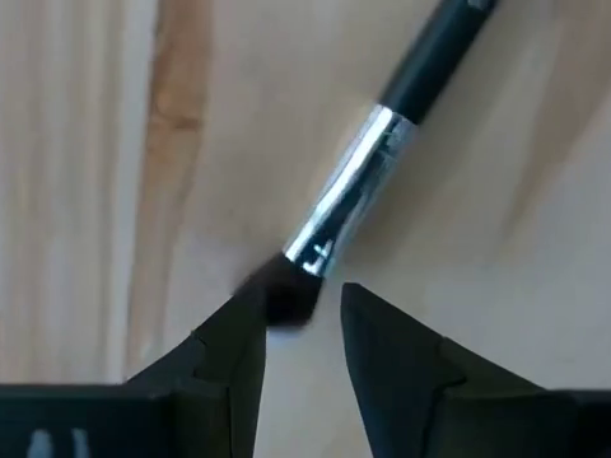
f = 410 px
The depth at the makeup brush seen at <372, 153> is 11.8 cm.
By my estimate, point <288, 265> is 12.7 cm from the camera.
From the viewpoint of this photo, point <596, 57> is 11.7 cm away.
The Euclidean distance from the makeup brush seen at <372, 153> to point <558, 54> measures 5.6 cm.
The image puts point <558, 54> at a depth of 11.6 cm.
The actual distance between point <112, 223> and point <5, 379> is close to 8.0 cm.
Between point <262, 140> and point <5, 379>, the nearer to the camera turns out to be point <262, 140>.
